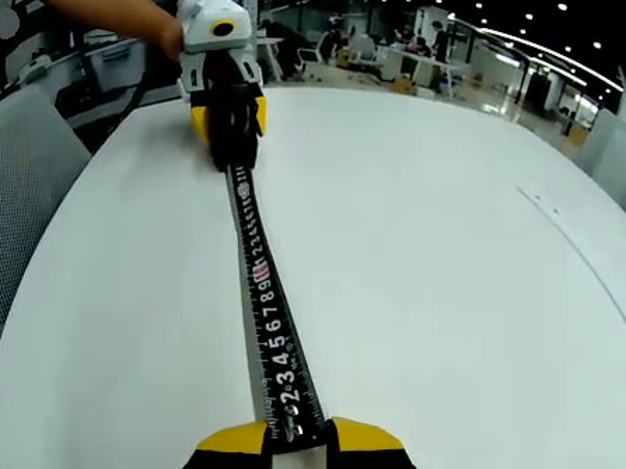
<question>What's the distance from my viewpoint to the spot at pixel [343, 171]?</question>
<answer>12.3 inches.</answer>
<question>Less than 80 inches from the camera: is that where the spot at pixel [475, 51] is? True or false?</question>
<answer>False.</answer>
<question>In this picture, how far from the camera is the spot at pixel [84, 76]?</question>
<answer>35.7 inches.</answer>
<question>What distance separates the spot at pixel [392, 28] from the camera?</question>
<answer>169.9 inches.</answer>
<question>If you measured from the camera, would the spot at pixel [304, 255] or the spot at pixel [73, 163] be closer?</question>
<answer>The spot at pixel [304, 255].</answer>
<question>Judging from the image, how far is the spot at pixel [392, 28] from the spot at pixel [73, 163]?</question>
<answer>225.5 inches.</answer>
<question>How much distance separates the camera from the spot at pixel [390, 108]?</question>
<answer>22.2 inches.</answer>
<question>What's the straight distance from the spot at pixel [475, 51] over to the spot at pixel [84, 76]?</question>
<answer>217.0 inches.</answer>
